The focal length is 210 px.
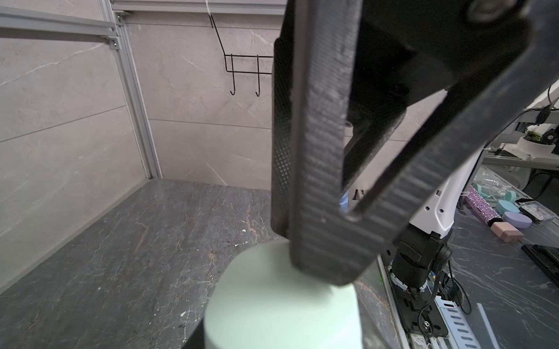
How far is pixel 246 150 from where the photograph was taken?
72.5 cm

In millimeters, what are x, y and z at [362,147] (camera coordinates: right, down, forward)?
(38, -12, 96)

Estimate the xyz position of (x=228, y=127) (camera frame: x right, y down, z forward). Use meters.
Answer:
(-0.164, -0.144, 0.698)

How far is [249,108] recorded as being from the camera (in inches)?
25.85

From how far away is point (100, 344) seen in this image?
0.34 meters

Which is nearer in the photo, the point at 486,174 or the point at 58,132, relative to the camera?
the point at 58,132

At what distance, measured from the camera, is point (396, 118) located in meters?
0.10

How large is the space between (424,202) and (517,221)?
0.81 metres

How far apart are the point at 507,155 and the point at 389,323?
1087 mm

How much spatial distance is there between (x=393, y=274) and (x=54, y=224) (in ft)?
2.50

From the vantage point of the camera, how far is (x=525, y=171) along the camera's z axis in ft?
3.14

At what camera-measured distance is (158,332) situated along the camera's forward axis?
6.7 centimetres

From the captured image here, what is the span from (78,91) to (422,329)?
0.75 metres

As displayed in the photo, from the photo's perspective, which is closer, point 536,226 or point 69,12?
point 69,12

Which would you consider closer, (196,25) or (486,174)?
(196,25)

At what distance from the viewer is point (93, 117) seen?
0.58 meters

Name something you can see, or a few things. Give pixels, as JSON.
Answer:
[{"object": "mint case", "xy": [279, 313]}]

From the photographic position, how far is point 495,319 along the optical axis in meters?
0.37
